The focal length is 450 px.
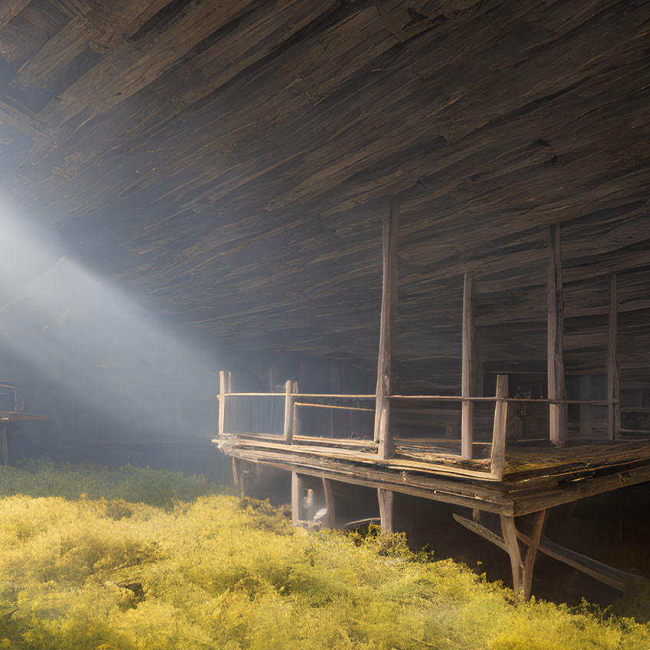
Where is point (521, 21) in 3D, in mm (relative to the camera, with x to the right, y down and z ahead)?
(1358, -2220, 4075)

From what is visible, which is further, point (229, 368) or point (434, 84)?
point (229, 368)

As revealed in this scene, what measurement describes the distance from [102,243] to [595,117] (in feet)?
24.4

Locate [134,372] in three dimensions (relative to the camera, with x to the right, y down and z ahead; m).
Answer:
(-9.62, 2.41, 20.81)

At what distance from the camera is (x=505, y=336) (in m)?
12.7

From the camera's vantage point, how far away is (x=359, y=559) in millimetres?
5316

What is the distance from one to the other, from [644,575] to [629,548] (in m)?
1.26

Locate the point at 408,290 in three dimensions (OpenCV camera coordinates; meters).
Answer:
(1.50, -0.59, 9.81)

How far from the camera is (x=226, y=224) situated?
25.0 feet

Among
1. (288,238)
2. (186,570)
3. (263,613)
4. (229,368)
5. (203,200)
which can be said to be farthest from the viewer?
(229,368)

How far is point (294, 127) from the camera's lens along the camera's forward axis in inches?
203

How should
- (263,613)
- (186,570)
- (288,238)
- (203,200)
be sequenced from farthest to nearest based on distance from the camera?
(288,238) > (203,200) > (186,570) > (263,613)

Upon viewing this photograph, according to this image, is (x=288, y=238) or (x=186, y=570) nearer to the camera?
(x=186, y=570)

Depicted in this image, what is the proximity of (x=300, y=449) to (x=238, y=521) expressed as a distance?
1.56 metres

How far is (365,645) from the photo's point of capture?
11.6 feet

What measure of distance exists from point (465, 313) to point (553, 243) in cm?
149

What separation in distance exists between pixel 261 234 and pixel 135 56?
3.96 m

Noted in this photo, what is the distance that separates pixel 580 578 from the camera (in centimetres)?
778

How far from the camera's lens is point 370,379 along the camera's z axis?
17649 mm

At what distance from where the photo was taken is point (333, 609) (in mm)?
4019

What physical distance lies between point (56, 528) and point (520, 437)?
938cm

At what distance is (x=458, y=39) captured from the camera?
13.8 ft

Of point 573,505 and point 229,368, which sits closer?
point 573,505
